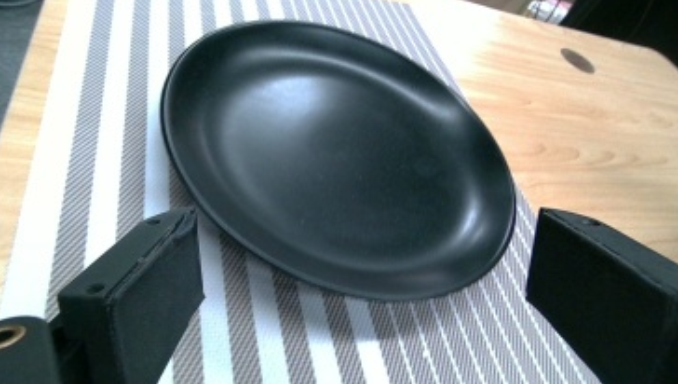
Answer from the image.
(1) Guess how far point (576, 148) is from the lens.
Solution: approx. 37.3 cm
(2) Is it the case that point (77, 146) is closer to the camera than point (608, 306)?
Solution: no
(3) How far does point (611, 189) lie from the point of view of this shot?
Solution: approx. 35.1 cm
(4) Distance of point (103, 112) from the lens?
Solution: approx. 21.5 cm
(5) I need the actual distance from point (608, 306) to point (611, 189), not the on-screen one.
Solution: approx. 33.2 cm
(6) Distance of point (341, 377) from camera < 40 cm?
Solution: yes
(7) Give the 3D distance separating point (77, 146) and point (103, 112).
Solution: approx. 2.7 cm
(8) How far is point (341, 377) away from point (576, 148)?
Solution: approx. 31.8 cm
